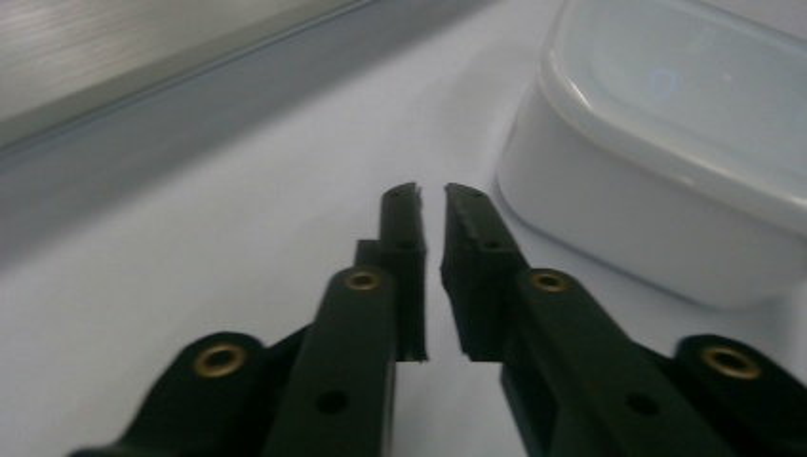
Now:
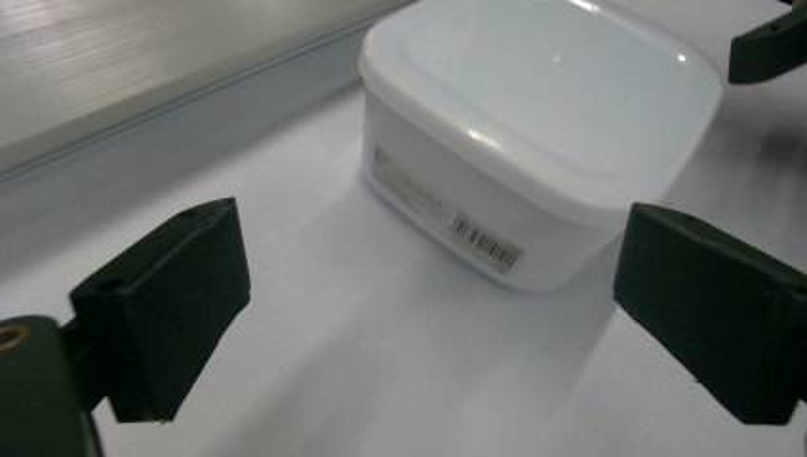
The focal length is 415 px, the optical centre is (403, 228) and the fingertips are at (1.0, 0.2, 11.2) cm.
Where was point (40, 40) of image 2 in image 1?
[25, 9]
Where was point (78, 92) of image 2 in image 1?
[74, 64]
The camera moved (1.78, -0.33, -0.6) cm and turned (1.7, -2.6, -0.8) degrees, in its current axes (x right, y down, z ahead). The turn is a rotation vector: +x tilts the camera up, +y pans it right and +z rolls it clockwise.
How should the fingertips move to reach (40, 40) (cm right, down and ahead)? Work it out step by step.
In image 1: (25, 9)
Lens distortion: small
Corrected for the turn = (25, 9) rotated by (-1.7, 2.6, 0.8) degrees = (66, 28)
Disparity in x = 66 - 40 = 26 px
Pixels from centre = 66 - 403 = -337 px
Depth = (focal length * move right - pixels from centre * move ahead) / disparity = (415 * 1.78 - (-337) * (-0.6)) / 26 = (738.7 - 202.2) / 26 = 536.5 / 26 = 20.6 cm
Right of the camera ~ -18.2 cm
Down from the camera ~ -9.5 cm
From the fingertips = (right, down, depth) - fingertips = (-18.2, -9.5, 20.6) - (1.0, 0.2, 11.2) = (-19.2, -9.7, 9.4) cm
Would closing now pinch that exact spot? no
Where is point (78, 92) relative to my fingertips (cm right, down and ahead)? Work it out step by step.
In image 1: (74, 64)
Lens distortion: small
Corrected for the turn = (74, 64) rotated by (-1.7, 2.6, 0.8) degrees = (109, 79)
Disparity in x = 109 - 78 = 31 px
Pixels from centre = 109 - 403 = -294 px
Depth = (focal length * move right - pixels from centre * move ahead) / disparity = (415 * 1.78 - (-294) * (-0.6)) / 31 = (738.7 - 176.4) / 31 = 562.3 / 31 = 18.1 cm
Right of the camera ~ -14.3 cm
Down from the camera ~ -6.1 cm
From the fingertips = (right, down, depth) - fingertips = (-14.3, -6.1, 18.1) - (1.0, 0.2, 11.2) = (-15.3, -6.3, 6.9) cm
Would closing now pinch that exact spot? no
